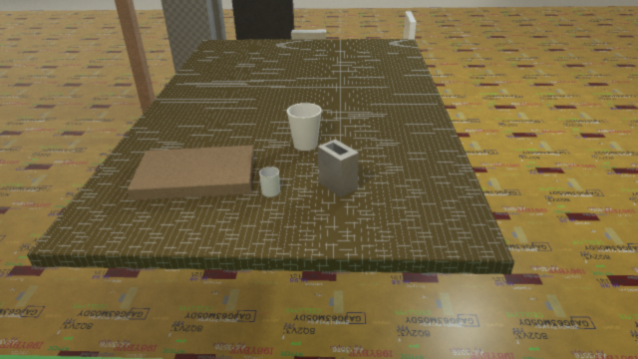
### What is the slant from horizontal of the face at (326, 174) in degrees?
90°

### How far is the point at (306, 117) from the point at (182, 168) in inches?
10.3 in

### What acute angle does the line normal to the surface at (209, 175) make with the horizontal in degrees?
90°

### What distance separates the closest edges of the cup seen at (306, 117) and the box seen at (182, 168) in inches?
3.4 in

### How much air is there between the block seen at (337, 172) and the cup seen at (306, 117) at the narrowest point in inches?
3.9 in

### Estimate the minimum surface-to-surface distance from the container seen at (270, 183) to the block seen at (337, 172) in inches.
3.0 in

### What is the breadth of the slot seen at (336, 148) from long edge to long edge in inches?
0.8 in

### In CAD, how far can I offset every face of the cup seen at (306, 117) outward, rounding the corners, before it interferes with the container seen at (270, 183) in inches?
5.3 in

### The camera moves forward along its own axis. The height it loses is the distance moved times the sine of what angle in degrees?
34°

